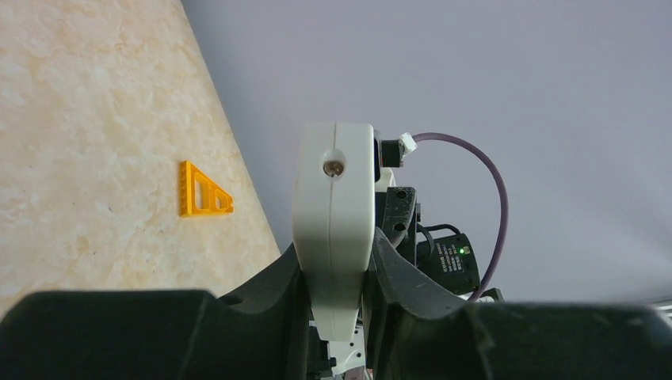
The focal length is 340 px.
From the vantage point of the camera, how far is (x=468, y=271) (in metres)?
0.310

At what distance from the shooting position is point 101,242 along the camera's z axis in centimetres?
40.1

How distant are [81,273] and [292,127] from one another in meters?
0.523

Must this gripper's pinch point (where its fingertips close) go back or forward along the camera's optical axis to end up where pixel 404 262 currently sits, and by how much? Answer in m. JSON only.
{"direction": "back", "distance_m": 0.039}

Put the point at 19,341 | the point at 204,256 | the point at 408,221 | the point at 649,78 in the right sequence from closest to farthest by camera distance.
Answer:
the point at 19,341 < the point at 408,221 < the point at 204,256 < the point at 649,78

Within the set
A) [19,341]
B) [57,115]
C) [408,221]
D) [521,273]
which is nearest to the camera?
[19,341]

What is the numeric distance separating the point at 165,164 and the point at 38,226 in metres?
0.216

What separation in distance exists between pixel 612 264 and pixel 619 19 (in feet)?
1.666

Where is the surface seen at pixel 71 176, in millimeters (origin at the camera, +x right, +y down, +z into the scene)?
(-311, -15, 390)

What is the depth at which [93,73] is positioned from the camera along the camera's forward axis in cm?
45.9

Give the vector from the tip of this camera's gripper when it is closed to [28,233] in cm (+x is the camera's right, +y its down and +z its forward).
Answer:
(-30.8, 2.4, 18.3)

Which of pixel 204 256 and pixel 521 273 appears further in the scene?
pixel 521 273

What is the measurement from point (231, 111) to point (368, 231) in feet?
2.658

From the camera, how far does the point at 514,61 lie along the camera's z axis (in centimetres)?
69.2

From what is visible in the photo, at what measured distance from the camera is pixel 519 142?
728 mm

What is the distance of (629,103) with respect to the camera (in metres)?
0.674

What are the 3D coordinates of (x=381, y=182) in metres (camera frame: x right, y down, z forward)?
(0.035, -0.007, 0.297)

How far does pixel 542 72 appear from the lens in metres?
0.688

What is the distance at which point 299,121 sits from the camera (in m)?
0.798

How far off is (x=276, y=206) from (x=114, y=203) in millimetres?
446

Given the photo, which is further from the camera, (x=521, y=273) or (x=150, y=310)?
(x=521, y=273)

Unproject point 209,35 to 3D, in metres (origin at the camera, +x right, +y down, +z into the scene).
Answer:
(-0.305, -0.358, 0.785)

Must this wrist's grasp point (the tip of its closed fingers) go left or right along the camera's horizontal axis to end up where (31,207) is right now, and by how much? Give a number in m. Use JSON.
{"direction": "left", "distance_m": 0.314}

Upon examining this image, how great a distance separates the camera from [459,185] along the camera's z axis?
0.772 metres

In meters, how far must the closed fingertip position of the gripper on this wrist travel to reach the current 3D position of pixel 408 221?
0.105

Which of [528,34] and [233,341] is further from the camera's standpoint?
[528,34]

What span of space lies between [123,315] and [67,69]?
53.1 centimetres
